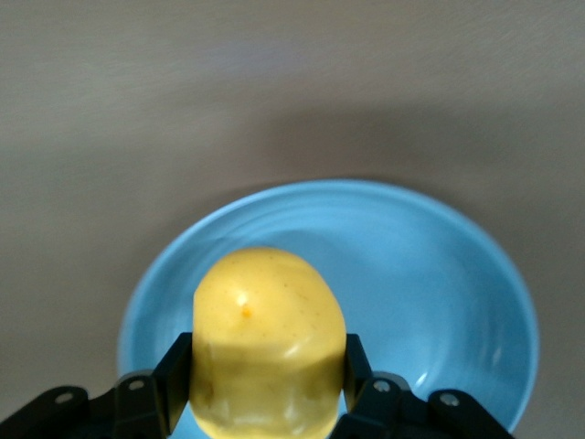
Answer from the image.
- Work out how far the plate at pixel (439,293) is from the camera's viewpoint. Tell me briefly.
- 18.1 cm from the camera.
- How far is the potato at pixel (268,343) from where the picture was taken? Tell me briefly.
- Depth: 12.5 cm.
- What's the distance to the surface at (22,131) from the camera position? Tell me briefly.
- Estimated at 16.9 cm.
